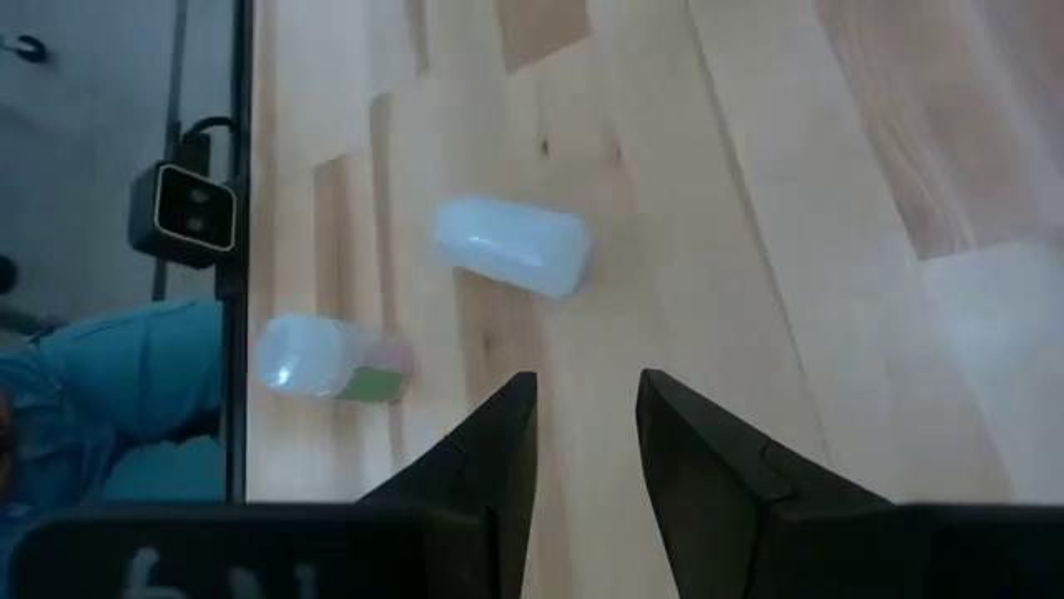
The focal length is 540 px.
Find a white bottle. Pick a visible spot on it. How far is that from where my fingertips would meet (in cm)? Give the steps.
Where the fingertips would meet: at (591, 395), depth ≈ 10.9 cm
White bottle: at (516, 242), depth ≈ 21.1 cm
Ahead = object depth − fingertip depth = 21.1 − 10.9 = 10.2 cm
Right of the fingertips ≈ -1.9 cm
Down from the fingertips ≈ -4.2 cm
Distance = √(ahead² + right² + down²) = √(10.2² + (-1.9)² + (-4.2)²) = 11.2 cm
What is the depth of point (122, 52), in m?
2.319
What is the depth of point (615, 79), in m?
0.243
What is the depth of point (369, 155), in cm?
30.0
